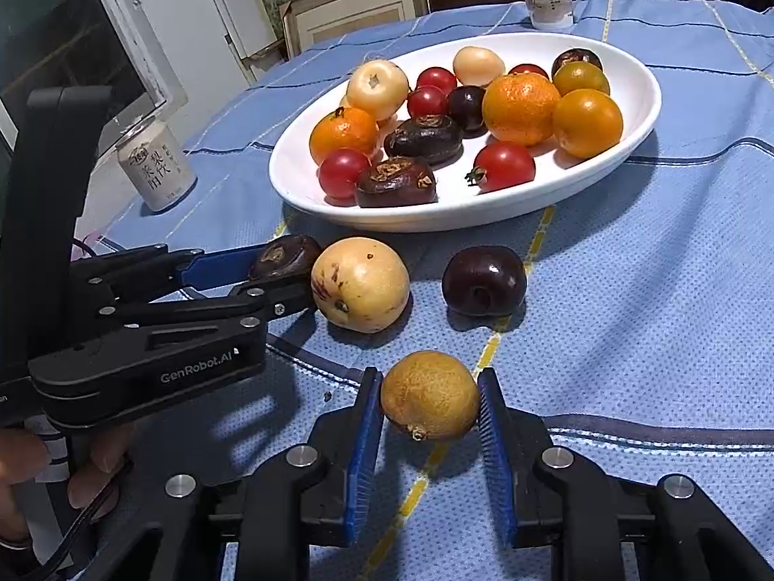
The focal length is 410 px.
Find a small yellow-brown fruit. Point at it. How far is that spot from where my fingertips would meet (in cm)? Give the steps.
Where the fingertips would meet: pixel (434, 390), depth ~ 12.9 cm
Small yellow-brown fruit: pixel (429, 396), depth ~ 10.5 cm
Forward = object depth - fingertip depth = 10.5 - 12.9 = -2.4 cm
Right of the fingertips ~ -0.2 cm
Down from the fingertips ~ -0.5 cm
Total distance = sqrt(forward**2 + right**2 + down**2) = sqrt((-2.4)**2 + (-0.2)**2 + (-0.5)**2) = 2.5 cm
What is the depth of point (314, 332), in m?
0.188
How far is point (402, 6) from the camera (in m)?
1.173
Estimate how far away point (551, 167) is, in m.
0.209
